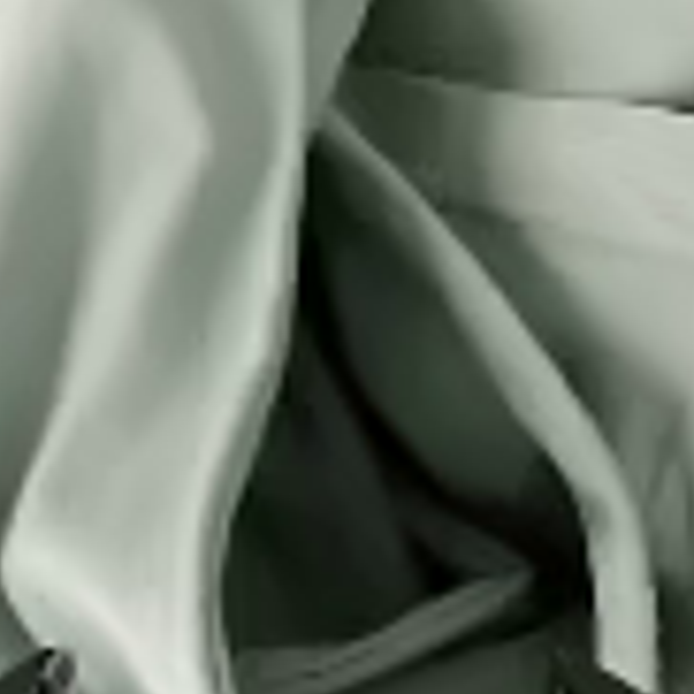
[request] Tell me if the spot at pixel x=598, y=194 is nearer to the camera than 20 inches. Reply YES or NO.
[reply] YES.
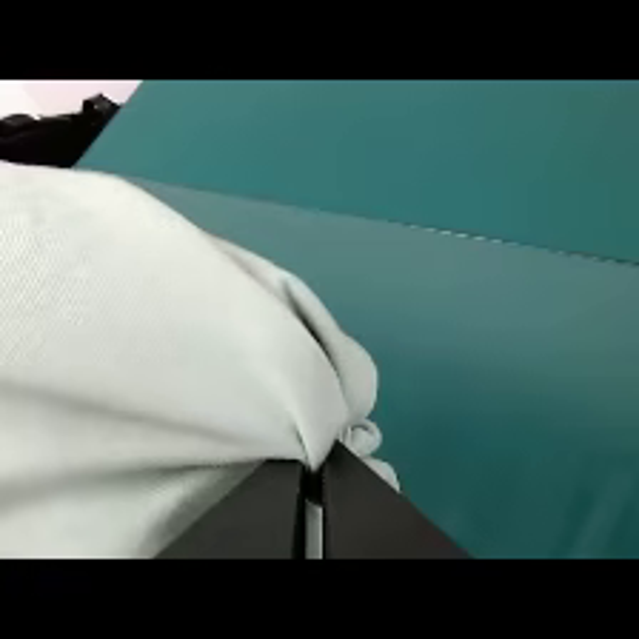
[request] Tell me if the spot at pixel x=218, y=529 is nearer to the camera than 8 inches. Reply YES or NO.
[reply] YES.
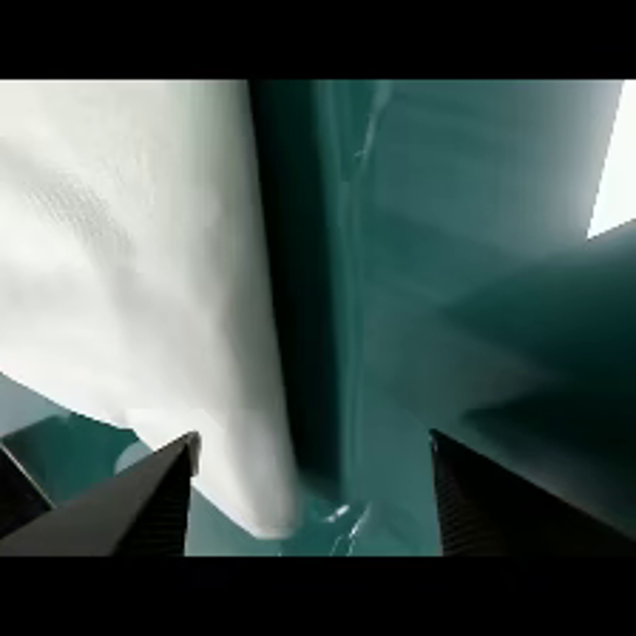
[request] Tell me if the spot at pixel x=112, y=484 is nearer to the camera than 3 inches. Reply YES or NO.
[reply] NO.
